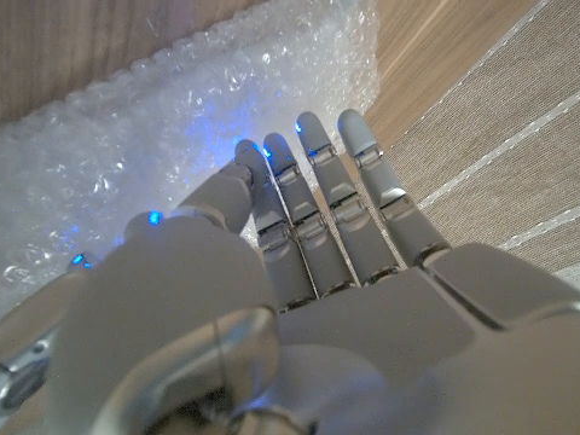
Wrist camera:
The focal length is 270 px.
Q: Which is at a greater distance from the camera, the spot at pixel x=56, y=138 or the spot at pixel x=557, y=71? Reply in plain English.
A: When the spot at pixel x=56, y=138 and the spot at pixel x=557, y=71 are compared by camera distance, the farther is the spot at pixel x=557, y=71.
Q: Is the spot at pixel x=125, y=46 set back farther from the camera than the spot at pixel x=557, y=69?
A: No.
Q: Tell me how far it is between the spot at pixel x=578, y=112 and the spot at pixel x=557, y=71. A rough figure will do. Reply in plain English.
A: A string stretched from the spot at pixel x=578, y=112 to the spot at pixel x=557, y=71 would measure 2 in.
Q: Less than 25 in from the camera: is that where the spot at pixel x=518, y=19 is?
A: Yes.
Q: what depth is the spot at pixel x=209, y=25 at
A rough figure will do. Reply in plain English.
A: From the viewpoint of this photo, the spot at pixel x=209, y=25 is 6 in away.
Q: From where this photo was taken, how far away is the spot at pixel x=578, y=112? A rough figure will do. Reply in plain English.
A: The picture puts the spot at pixel x=578, y=112 at a depth of 11 in.
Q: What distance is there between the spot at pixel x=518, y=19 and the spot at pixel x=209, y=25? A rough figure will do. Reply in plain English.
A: The actual distance between the spot at pixel x=518, y=19 and the spot at pixel x=209, y=25 is close to 15 in.
